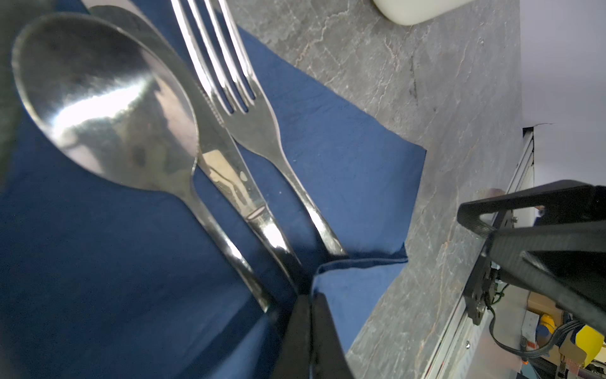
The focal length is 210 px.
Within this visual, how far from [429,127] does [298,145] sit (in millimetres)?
141

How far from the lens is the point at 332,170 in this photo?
12.1 cm

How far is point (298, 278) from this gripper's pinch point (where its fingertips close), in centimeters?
1.8

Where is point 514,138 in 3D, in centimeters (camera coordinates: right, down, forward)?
(36.2, -7.8, 37.1)

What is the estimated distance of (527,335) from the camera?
0.535 meters

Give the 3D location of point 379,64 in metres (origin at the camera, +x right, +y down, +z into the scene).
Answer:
(0.049, -0.076, 0.143)

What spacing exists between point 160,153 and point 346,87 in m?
0.102

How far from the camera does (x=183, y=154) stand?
7.7cm

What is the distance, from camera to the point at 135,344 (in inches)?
2.90

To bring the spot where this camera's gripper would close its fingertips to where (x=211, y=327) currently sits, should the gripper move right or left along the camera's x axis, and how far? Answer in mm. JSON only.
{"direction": "left", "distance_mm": 39}

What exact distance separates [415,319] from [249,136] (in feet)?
0.706

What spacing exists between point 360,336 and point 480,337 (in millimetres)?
308

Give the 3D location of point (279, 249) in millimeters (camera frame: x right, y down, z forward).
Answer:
(-13, 29, 103)

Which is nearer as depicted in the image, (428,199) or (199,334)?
(199,334)

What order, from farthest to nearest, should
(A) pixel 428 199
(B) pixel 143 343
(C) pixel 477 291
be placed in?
(C) pixel 477 291 > (A) pixel 428 199 > (B) pixel 143 343

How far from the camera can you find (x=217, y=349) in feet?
0.296

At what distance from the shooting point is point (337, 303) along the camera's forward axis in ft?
0.366

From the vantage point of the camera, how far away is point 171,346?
0.263 feet

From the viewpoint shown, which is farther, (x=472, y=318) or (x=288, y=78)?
(x=472, y=318)

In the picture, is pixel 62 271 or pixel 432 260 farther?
pixel 432 260

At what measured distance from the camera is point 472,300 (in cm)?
27.2

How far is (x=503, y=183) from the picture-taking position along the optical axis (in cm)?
34.9

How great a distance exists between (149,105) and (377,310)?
0.587 ft

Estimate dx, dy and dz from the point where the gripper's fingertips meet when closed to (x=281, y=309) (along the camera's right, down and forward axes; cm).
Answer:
(-1.2, 0.7, 1.2)

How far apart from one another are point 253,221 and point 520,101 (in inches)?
20.44

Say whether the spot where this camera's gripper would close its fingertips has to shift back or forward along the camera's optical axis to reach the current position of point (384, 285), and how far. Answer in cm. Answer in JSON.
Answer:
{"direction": "forward", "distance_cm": 4.7}

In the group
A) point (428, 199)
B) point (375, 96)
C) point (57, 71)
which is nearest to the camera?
point (57, 71)
